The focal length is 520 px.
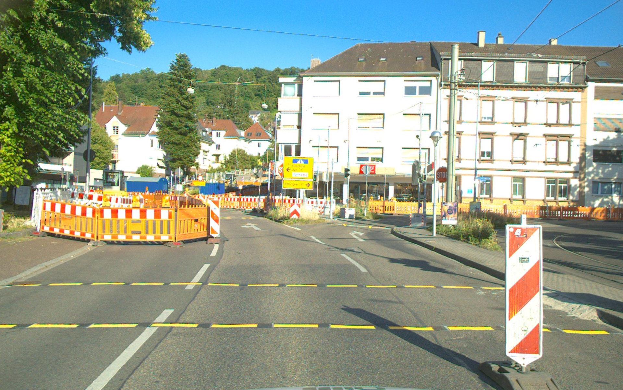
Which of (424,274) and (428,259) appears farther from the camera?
(428,259)

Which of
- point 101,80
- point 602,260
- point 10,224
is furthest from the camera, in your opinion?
point 101,80

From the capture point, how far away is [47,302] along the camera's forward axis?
24.0ft

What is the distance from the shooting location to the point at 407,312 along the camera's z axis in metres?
6.85

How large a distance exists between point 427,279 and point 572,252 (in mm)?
9453

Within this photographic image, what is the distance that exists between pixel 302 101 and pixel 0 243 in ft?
127

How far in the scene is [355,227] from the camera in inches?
951

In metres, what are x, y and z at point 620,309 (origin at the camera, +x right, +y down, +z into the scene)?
(4.05, 1.49, 6.98)

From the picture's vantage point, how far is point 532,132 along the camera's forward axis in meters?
47.7

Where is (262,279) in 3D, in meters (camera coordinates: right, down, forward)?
(-0.98, 1.50, 9.44)

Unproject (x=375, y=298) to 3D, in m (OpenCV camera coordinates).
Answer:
(0.88, 1.51, 7.80)

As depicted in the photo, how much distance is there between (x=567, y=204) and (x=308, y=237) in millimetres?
36840

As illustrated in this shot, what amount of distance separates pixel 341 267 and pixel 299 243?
5.65m

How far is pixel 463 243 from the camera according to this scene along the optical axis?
16.5m

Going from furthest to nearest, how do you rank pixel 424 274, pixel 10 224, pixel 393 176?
1. pixel 393 176
2. pixel 10 224
3. pixel 424 274

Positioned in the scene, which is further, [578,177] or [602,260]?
[578,177]

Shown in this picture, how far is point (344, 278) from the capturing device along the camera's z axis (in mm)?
9631

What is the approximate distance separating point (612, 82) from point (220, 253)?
46.4m

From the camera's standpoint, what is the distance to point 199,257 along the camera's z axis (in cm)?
1238

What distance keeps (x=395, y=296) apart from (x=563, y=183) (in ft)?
148

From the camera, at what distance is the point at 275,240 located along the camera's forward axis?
56.6 ft

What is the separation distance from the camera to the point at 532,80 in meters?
47.7

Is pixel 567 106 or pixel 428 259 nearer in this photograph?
pixel 428 259
